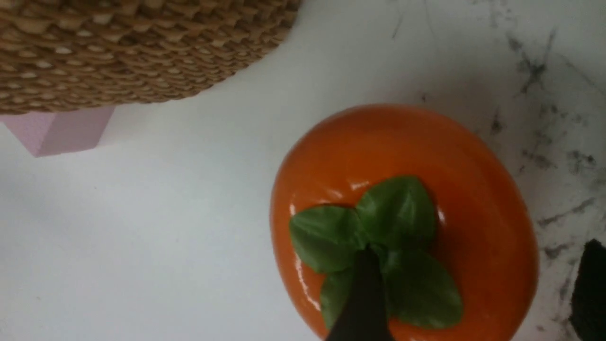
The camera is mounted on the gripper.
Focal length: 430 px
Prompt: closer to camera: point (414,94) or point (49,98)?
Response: Point (49,98)

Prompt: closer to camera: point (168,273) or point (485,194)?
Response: Point (485,194)

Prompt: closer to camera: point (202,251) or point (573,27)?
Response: Point (573,27)

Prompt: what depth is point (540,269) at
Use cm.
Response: 15.9 centimeters

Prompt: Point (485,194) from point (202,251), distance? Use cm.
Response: 15.3 centimeters

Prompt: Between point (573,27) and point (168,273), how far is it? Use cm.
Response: 21.2 centimeters

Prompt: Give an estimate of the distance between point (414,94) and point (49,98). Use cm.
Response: 12.5 centimeters

